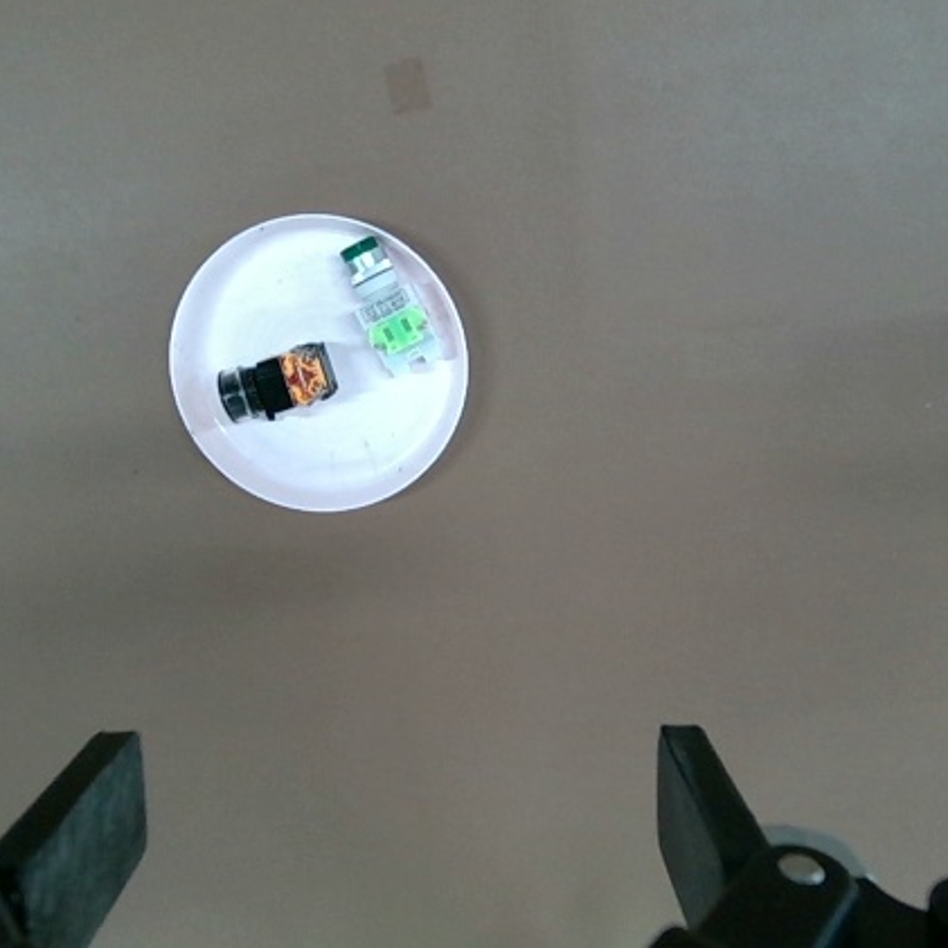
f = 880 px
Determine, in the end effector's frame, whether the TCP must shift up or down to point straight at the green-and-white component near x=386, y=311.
Up
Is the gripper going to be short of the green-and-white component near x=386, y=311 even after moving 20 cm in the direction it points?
Yes
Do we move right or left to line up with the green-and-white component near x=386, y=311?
Left
